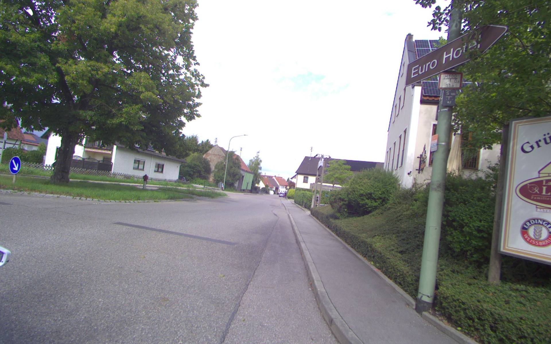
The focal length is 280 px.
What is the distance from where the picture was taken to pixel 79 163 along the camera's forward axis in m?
30.1

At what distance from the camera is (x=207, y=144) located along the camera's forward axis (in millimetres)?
70137

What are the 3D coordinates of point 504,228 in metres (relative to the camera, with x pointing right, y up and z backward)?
(2.43, -0.50, -3.02)

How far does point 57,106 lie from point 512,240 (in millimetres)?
15506

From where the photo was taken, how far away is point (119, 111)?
1200 cm

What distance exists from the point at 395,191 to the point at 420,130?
1039cm

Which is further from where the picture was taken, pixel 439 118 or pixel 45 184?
pixel 45 184

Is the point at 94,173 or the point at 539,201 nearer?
the point at 539,201

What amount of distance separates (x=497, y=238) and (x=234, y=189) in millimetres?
53663

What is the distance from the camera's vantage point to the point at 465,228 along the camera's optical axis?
12.8 ft

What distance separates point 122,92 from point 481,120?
1261 centimetres

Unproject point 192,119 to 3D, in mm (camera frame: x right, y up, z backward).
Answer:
(-4379, 3018, -14828)

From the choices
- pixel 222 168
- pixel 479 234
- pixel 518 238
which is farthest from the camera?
pixel 222 168

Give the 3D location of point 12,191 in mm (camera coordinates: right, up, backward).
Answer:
(-8701, -370, -9323)

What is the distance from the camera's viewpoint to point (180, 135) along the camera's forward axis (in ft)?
58.3

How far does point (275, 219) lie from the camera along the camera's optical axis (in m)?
12.3

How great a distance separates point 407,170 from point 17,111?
19.0 metres

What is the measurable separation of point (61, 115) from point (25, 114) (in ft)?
5.39

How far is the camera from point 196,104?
1375 cm

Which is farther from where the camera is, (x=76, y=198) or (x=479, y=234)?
(x=76, y=198)

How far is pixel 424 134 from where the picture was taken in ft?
54.0

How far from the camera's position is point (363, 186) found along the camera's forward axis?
27.1 feet

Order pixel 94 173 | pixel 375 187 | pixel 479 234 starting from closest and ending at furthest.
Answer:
1. pixel 479 234
2. pixel 375 187
3. pixel 94 173
